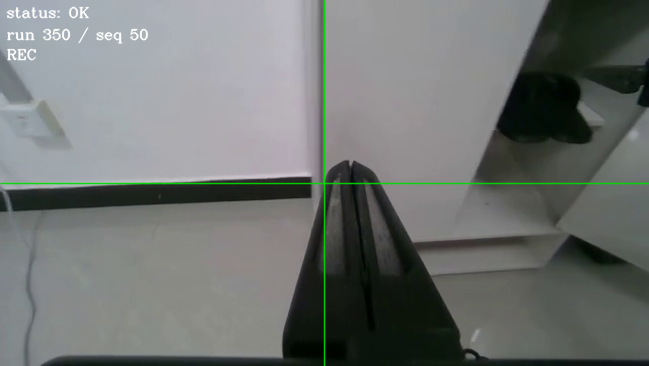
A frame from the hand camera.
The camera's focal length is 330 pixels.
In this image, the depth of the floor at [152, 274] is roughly 59 centimeters.
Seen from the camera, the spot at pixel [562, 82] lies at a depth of 44 centimeters.
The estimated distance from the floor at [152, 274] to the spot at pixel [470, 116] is 57 centimeters.
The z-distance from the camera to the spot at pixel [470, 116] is 36 centimeters.
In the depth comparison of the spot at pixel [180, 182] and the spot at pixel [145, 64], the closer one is the spot at pixel [145, 64].
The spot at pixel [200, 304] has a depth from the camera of 55 centimeters.
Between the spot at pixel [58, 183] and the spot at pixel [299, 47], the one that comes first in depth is the spot at pixel [299, 47].
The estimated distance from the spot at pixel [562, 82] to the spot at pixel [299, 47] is 37 centimeters.
